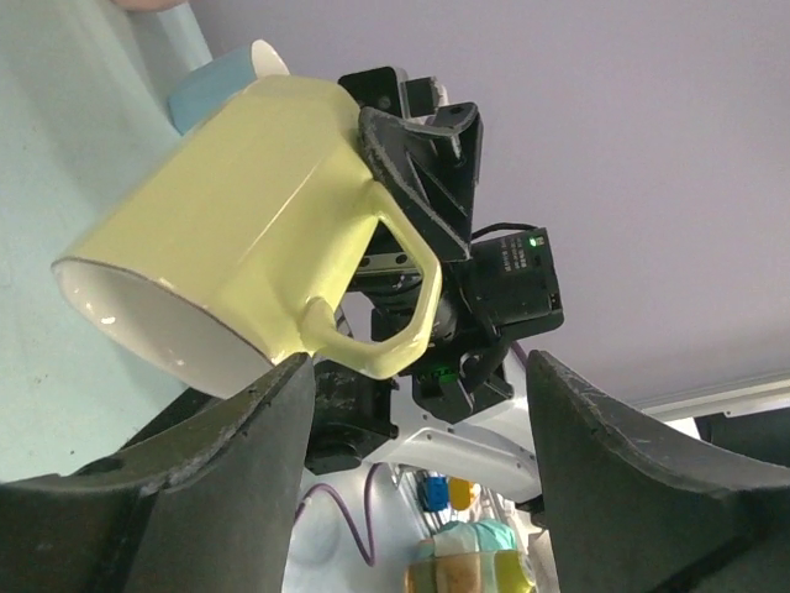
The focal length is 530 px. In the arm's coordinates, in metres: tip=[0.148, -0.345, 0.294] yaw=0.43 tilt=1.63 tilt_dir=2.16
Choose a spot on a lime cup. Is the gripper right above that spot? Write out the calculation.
Lime cup: at (245, 222)
Spot straight below the gripper: left of the picture
Offset right in the picture ≈ -0.044 m (measured parallel to the ground, though from here the point appears right of the landing spot)
Offset up in the picture ≈ 0.030 m
Picture right, in the arm's axes = (cos(yaw), sin(yaw)) = (cos(0.43), sin(0.43)) = (0.909, 0.417)
Picture up, in the arm's axes = (-sin(yaw), cos(yaw)) = (-0.417, 0.909)
Move = offset right × picture right + offset up × picture up = -0.044 × (0.909, 0.417) + 0.030 × (-0.417, 0.909) = (-0.053, 0.009) m
Target = tip + move = (0.148, -0.345) + (-0.053, 0.009) = (0.095, -0.336) m
Length of the move = √((-0.053)² + 0.009²) = 0.054 m
Lined up (within 0.02 m)? 0.054 ≥ 0.02, so no
